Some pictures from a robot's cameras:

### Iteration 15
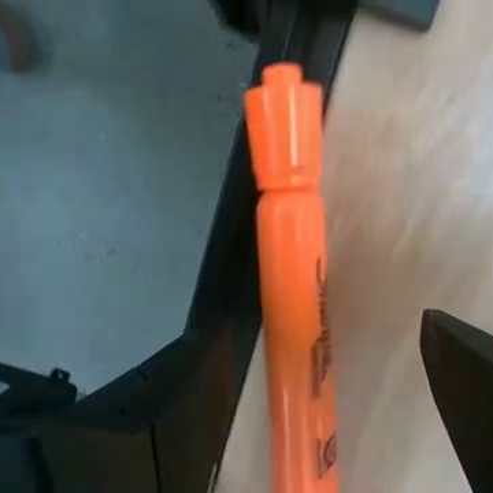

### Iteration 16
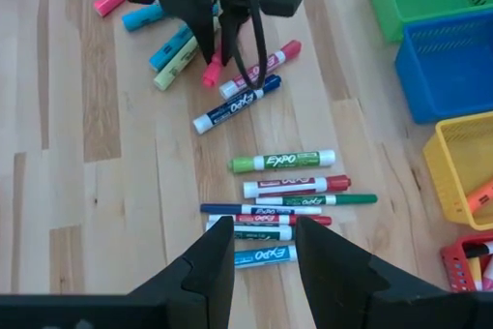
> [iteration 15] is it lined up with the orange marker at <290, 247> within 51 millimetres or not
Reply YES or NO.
YES.
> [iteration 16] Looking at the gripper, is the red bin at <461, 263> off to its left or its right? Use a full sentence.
The red bin at <461, 263> lies to the gripper's right.
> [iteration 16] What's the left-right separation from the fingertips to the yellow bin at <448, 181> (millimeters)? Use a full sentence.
The left/right displacement of the yellow bin at <448, 181> relative to the tool tip is 211 millimetres right.
